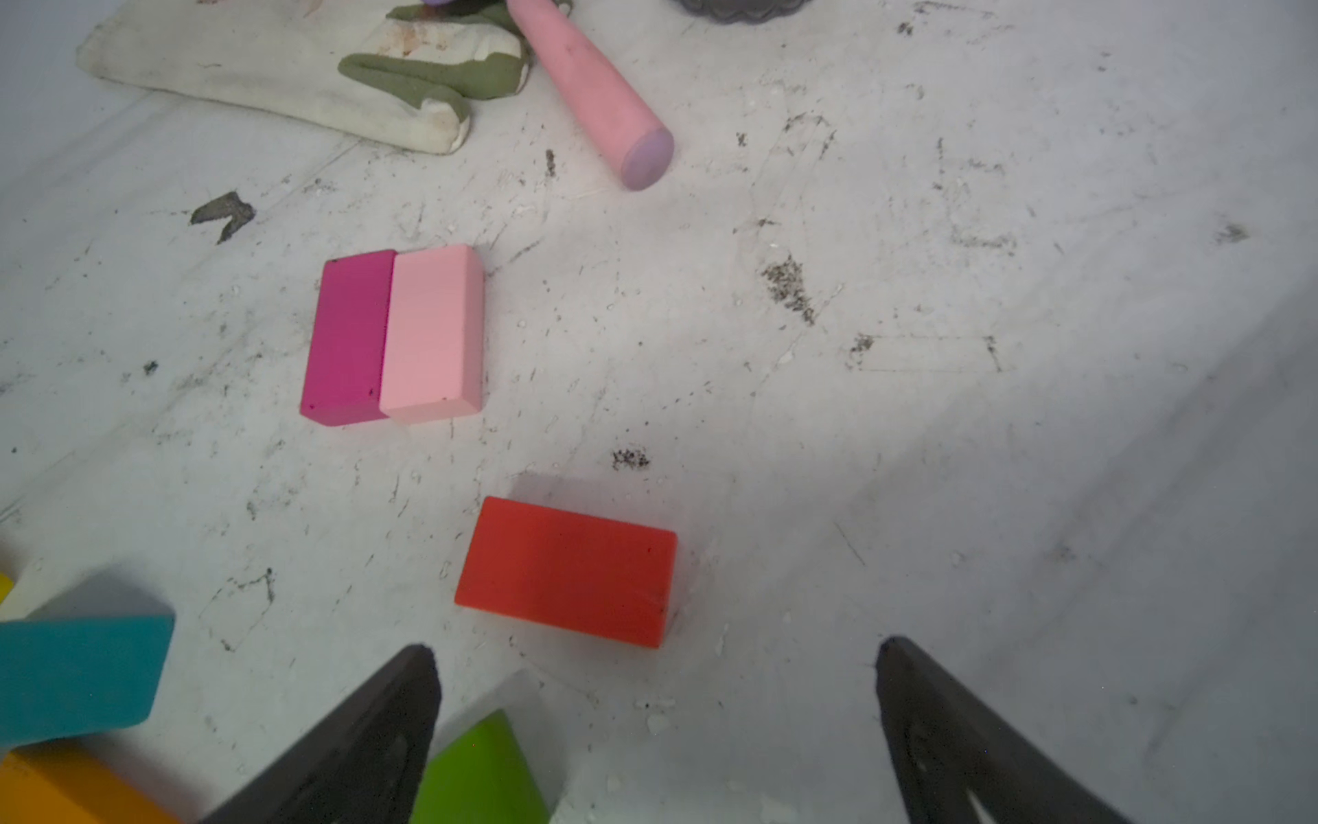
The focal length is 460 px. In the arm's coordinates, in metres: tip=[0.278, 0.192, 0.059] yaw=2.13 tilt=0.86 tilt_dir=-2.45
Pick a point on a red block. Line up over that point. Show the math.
Red block: at (570, 570)
Where the gripper would land: (670, 642)
Gap right in the image ≈ -0.027 m
Gap up in the image ≈ 0.019 m
Image right, in the arm's axes = (cos(yaw), sin(yaw)) = (cos(2.13), sin(2.13)) = (-0.531, 0.848)
Image up, in the arm's axes = (-sin(yaw), cos(yaw)) = (-0.848, -0.531)
Move = gap right × image right + gap up × image up = -0.027 × (-0.531, 0.848) + 0.019 × (-0.848, -0.531) = (-0.002, -0.033) m
Goal = tip + move = (0.278, 0.192) + (-0.002, -0.033) = (0.276, 0.159) m
Length of the move = √((-0.002)² + (-0.033)²) = 0.033 m
Lined up to begin with (within 0.02 m)? 0.033 ≥ 0.02, so no
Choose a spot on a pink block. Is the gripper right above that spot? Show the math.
Pink block: at (432, 382)
Where the gripper would land: (670, 642)
Gap right in the image ≈ -0.077 m
Gap up in the image ≈ 0.077 m
Image right, in the arm's axes = (cos(yaw), sin(yaw)) = (cos(2.13), sin(2.13)) = (-0.531, 0.848)
Image up, in the arm's axes = (-sin(yaw), cos(yaw)) = (-0.848, -0.531)
Move = gap right × image right + gap up × image up = -0.077 × (-0.531, 0.848) + 0.077 × (-0.848, -0.531) = (-0.024, -0.106) m
Goal = tip + move = (0.278, 0.192) + (-0.024, -0.106) = (0.254, 0.086) m
Length of the move = √((-0.024)² + (-0.106)²) = 0.109 m
Lined up (within 0.02 m)? 0.109 ≥ 0.02, so no
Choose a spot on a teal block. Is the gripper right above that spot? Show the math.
Teal block: at (103, 665)
Where the gripper would land: (670, 642)
Gap right in the image ≈ -0.172 m
Gap up in the image ≈ -0.004 m
Image right, in the arm's axes = (cos(yaw), sin(yaw)) = (cos(2.13), sin(2.13)) = (-0.531, 0.848)
Image up, in the arm's axes = (-sin(yaw), cos(yaw)) = (-0.848, -0.531)
Move = gap right × image right + gap up × image up = -0.172 × (-0.531, 0.848) + (-0.004) × (-0.848, -0.531) = (0.095, -0.144) m
Goal = tip + move = (0.278, 0.192) + (0.095, -0.144) = (0.373, 0.048) m
Length of the move = √(0.095² + (-0.144)²) = 0.173 m
Lined up (within 0.02 m)? 0.173 ≥ 0.02, so no
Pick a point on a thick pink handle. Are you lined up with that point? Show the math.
Thick pink handle: at (629, 135)
Where the gripper would land: (670, 642)
Gap right in the image ≈ -0.009 m
Gap up in the image ≈ 0.163 m
Image right, in the arm's axes = (cos(yaw), sin(yaw)) = (cos(2.13), sin(2.13)) = (-0.531, 0.848)
Image up, in the arm's axes = (-sin(yaw), cos(yaw)) = (-0.848, -0.531)
Move = gap right × image right + gap up × image up = -0.009 × (-0.531, 0.848) + 0.163 × (-0.848, -0.531) = (-0.133, -0.094) m
Goal = tip + move = (0.278, 0.192) + (-0.133, -0.094) = (0.145, 0.098) m
Length of the move = √((-0.133)² + (-0.094)²) = 0.163 m
Lined up (within 0.02 m)? 0.163 ≥ 0.02, so no
